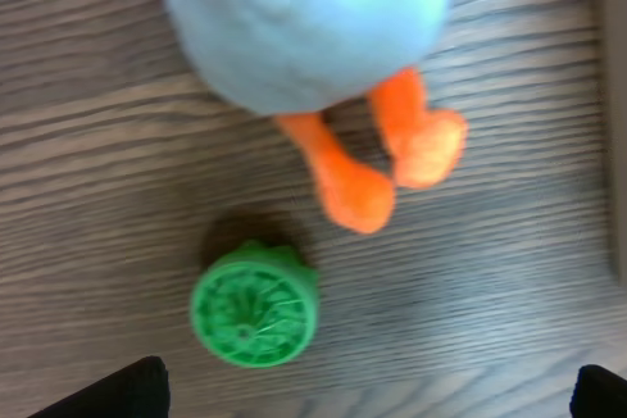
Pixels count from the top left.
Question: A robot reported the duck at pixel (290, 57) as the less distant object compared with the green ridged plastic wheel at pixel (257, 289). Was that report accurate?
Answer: Yes.

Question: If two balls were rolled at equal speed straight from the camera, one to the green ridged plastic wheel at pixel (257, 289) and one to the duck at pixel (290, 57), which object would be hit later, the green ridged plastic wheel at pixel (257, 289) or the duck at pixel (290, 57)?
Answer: The green ridged plastic wheel.

